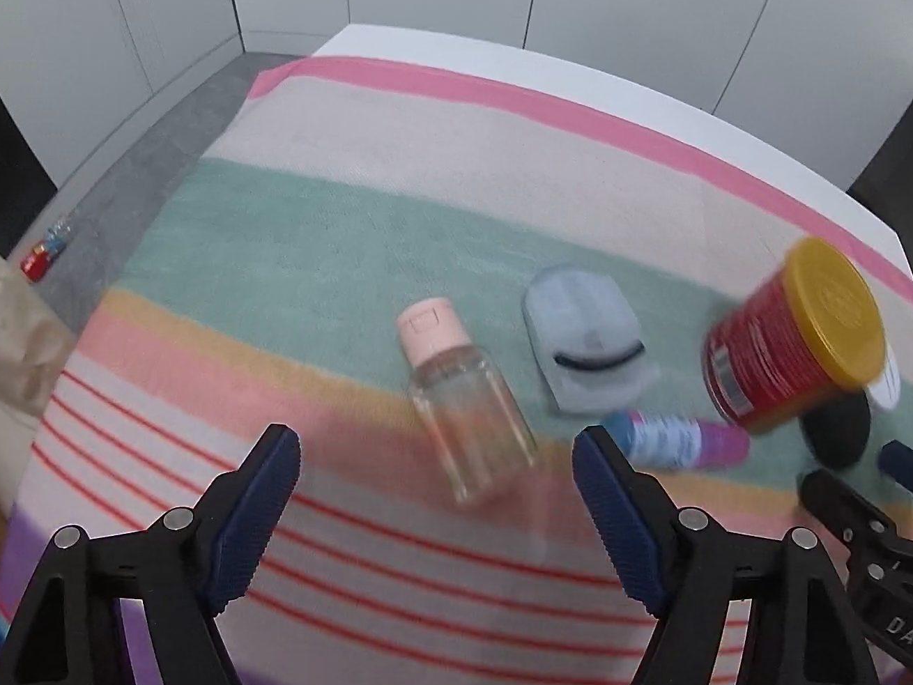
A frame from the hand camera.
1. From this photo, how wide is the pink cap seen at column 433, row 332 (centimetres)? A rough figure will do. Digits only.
2
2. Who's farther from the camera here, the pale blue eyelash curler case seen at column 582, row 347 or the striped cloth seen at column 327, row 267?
striped cloth
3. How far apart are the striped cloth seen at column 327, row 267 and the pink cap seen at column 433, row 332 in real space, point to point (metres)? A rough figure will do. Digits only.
0.06
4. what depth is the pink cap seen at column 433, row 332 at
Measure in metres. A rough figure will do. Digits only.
0.13
